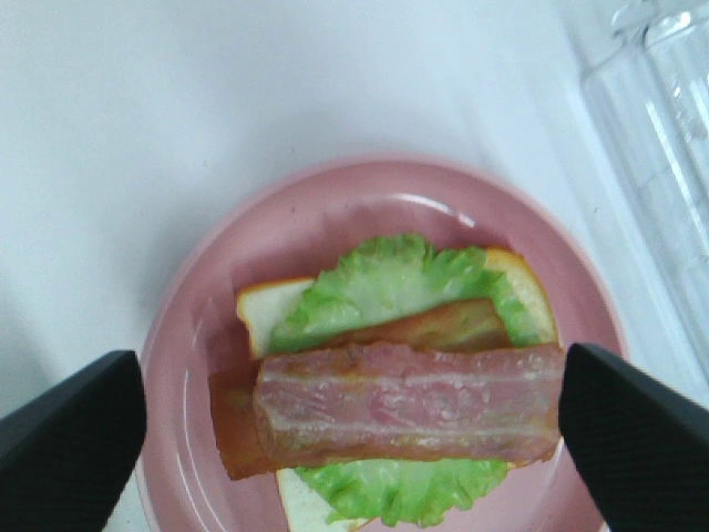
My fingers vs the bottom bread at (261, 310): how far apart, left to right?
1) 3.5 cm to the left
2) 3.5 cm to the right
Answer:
1
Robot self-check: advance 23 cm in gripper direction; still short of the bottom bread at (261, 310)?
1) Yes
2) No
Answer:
2
